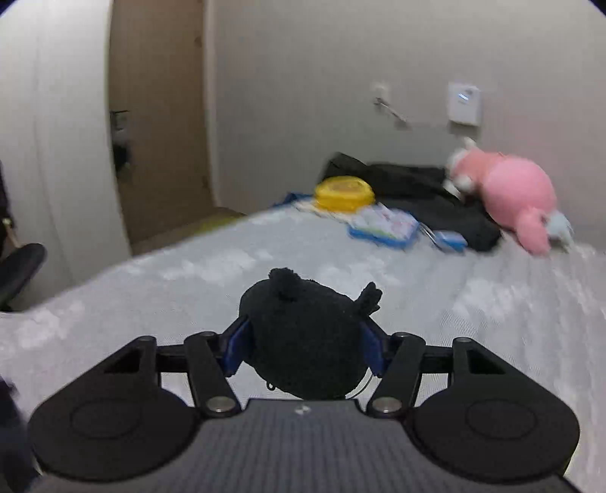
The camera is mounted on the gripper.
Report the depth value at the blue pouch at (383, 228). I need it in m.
0.616 m
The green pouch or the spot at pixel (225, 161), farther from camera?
Not in frame
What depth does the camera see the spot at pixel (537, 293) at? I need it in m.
0.421 m
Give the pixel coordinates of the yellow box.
(345, 193)
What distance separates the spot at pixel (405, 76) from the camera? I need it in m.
0.977 m
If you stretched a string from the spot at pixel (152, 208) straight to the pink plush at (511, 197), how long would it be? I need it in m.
2.070 m
